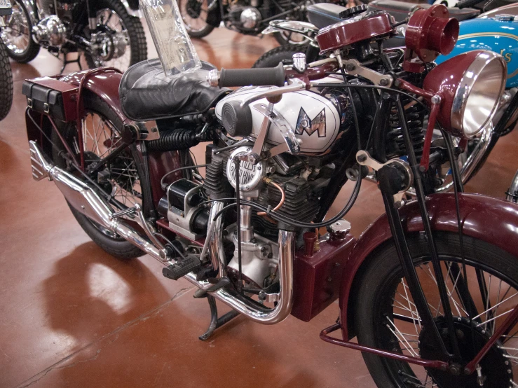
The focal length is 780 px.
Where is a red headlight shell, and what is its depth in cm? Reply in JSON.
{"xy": [467, 90], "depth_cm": 156.8}
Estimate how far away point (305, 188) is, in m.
1.845
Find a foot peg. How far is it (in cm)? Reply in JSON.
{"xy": [181, 267], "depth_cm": 205.5}
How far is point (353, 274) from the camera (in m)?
1.824
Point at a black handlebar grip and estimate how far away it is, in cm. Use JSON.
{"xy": [253, 76], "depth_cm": 163.0}
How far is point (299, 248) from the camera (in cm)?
195.1
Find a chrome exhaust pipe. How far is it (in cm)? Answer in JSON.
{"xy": [132, 235], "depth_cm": 225.5}
